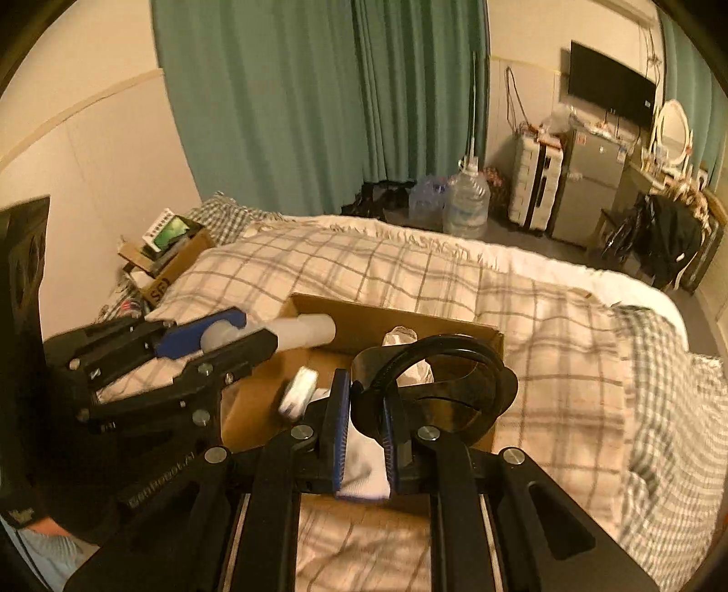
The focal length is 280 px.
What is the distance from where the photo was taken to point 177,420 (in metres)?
0.08

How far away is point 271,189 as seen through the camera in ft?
3.88

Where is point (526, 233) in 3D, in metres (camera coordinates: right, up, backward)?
(1.096, 0.489, -1.630)

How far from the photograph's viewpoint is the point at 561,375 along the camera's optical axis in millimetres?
257

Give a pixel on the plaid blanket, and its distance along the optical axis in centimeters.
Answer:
(410,273), 43.3 centimeters

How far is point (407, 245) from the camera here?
0.50m

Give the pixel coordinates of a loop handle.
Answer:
(437, 387)

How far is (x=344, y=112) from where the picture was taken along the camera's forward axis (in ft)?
5.13

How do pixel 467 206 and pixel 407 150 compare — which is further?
pixel 407 150

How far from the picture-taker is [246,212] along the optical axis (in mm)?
639

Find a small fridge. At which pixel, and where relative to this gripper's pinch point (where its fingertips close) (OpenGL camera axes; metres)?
(587, 186), offset (1.390, 0.776, -1.084)

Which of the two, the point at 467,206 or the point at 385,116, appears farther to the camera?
the point at 385,116

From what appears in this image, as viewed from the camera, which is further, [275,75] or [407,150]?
[407,150]

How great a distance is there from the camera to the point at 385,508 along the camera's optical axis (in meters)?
0.24

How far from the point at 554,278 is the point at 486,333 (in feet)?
1.31

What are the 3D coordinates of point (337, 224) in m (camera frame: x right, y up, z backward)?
(-0.067, 0.206, -0.693)

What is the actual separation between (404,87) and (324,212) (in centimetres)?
118.1

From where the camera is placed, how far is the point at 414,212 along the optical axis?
1.78 metres

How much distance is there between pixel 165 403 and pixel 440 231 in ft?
5.93

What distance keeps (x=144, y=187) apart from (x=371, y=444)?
0.84 m
